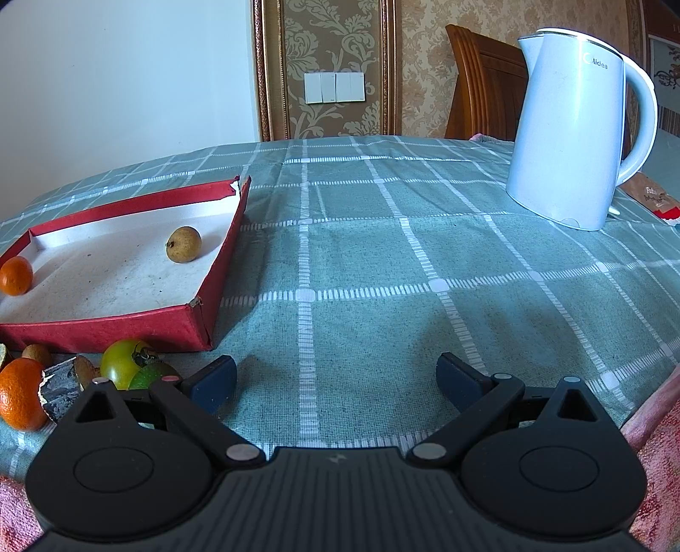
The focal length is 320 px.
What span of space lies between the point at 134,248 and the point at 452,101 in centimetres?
109.8

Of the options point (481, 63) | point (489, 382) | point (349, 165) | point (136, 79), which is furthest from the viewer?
point (481, 63)

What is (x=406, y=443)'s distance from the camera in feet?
0.410

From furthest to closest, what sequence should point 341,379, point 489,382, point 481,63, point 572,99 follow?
point 481,63, point 572,99, point 341,379, point 489,382

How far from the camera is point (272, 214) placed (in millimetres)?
306

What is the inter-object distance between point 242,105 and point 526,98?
0.748 meters

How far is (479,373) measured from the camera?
101 millimetres

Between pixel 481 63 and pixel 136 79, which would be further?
pixel 481 63

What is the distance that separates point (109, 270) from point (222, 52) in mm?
760

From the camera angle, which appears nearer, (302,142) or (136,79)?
(302,142)

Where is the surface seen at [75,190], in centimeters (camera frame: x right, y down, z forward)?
(-55.5, -19.7, 48.4)

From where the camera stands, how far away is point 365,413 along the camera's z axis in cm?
13.8

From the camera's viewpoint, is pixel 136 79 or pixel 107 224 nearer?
pixel 107 224

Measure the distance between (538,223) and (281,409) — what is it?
317mm

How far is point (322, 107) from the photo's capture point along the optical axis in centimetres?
77.9

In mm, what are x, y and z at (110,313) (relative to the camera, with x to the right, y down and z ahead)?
(-168, 22, 192)

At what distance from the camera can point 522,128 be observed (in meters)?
0.304

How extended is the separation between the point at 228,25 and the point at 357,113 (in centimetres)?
46.4

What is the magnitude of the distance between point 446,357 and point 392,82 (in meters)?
0.928

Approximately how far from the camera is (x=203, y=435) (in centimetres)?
6.0

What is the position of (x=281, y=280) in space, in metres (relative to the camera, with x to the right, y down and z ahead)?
(-0.038, -0.002, 0.219)

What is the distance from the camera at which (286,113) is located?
75.1cm

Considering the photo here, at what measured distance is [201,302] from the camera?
0.155 meters
